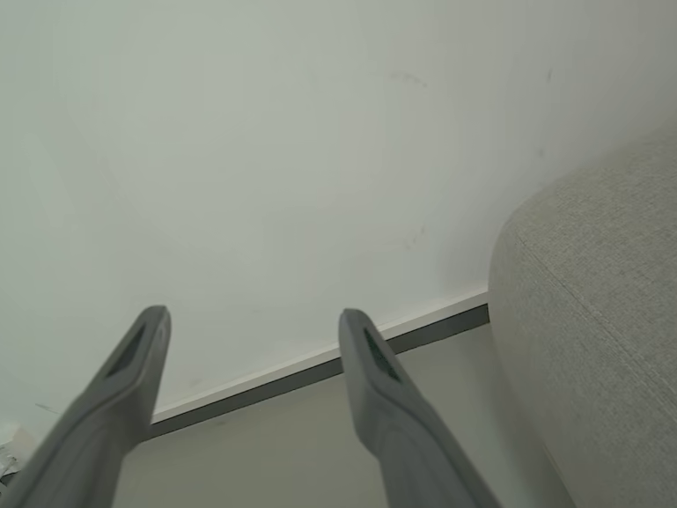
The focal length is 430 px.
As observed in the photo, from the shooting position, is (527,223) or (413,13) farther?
(413,13)

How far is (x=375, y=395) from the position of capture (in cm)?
8.3

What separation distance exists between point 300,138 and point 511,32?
28.3 centimetres

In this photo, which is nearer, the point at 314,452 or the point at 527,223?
the point at 527,223

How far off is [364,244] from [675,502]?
511mm

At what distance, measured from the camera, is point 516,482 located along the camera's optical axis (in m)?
0.554

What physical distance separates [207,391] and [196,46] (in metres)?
0.618

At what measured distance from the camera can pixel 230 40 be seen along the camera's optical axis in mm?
549

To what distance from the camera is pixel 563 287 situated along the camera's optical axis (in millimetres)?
342

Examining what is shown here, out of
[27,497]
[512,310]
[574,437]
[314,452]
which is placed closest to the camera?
[27,497]

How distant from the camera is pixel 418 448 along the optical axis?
0.072 metres

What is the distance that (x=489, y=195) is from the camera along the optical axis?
0.685 m

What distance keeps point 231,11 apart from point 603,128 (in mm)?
512

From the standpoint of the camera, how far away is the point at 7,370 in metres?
0.762

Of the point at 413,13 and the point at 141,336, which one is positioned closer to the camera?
the point at 141,336

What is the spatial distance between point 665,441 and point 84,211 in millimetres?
707

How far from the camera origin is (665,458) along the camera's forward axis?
0.237 metres

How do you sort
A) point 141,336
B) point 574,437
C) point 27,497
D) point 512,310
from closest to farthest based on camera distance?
point 27,497 < point 141,336 < point 574,437 < point 512,310

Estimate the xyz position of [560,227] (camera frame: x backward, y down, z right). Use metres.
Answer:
(-0.377, -0.020, 0.173)

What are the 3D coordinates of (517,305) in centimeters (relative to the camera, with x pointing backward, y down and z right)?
(-39.4, 4.4, 14.9)

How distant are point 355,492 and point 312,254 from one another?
36.6cm

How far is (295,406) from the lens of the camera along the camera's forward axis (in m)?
0.804

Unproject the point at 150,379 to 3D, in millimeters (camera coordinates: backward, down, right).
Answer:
(-83, 26, -39)
